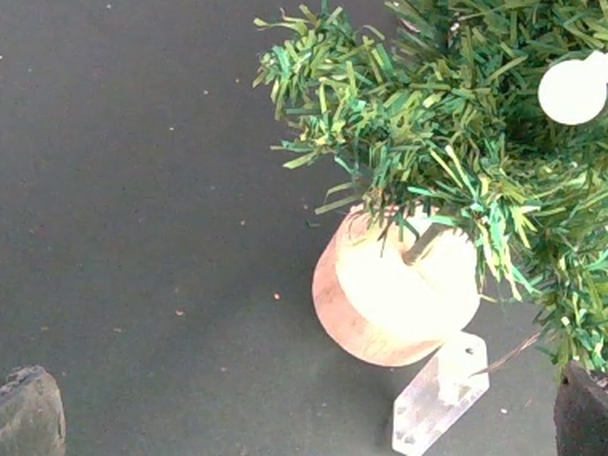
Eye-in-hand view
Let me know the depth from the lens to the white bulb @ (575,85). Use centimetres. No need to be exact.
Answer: Approx. 15 cm
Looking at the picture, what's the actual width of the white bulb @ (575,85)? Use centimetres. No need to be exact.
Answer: Approx. 2 cm
